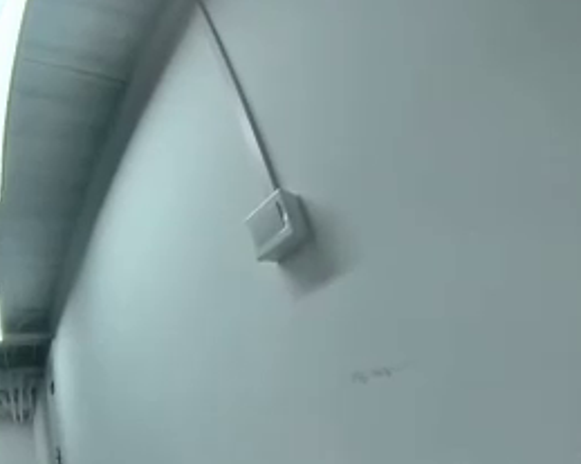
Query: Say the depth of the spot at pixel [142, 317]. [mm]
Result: Somewhere near 1011 mm.
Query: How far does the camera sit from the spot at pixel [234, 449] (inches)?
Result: Looks like 22.9 in.
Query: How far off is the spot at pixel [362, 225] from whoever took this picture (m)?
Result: 0.486 m or so.
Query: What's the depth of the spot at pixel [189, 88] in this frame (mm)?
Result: It's 954 mm away.
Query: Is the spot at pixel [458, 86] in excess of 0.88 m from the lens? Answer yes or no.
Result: No.
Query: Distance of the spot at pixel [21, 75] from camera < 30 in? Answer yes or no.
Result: No.
